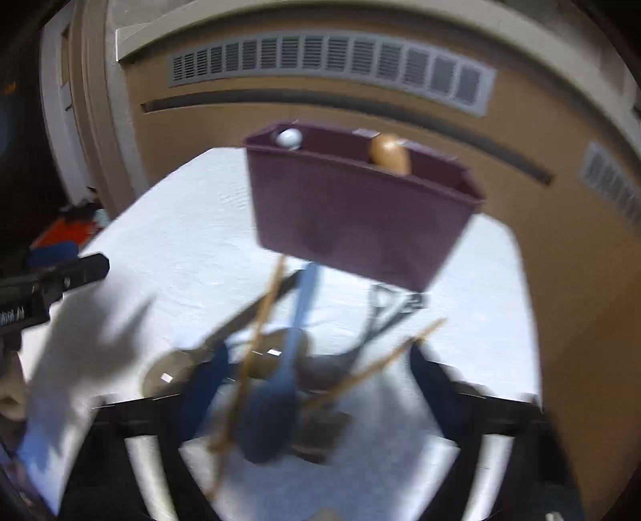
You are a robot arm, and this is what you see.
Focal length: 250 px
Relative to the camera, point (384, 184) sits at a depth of 152 millimetres.
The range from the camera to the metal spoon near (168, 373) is 135 millimetres.
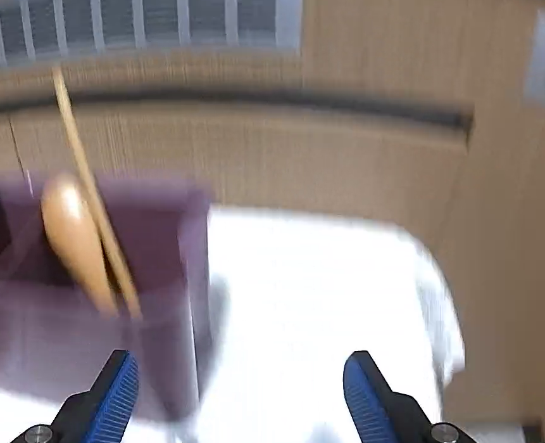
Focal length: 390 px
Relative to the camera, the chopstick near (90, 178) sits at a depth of 186 millimetres.
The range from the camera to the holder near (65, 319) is 134 millimetres.
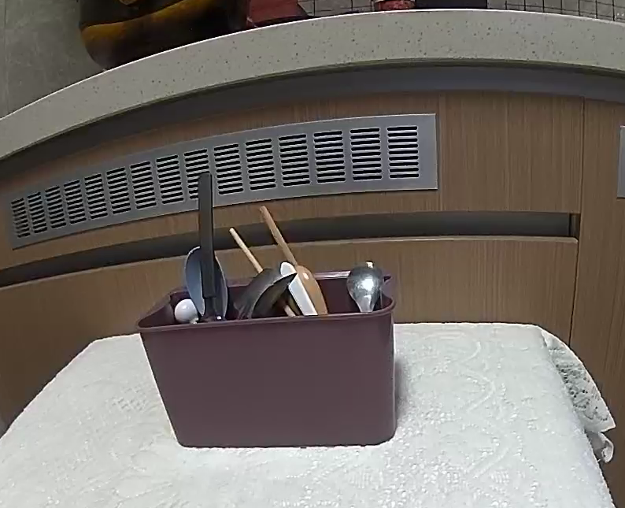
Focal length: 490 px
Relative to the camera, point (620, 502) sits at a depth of 536 millimetres.
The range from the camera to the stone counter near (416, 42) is 430 millimetres.
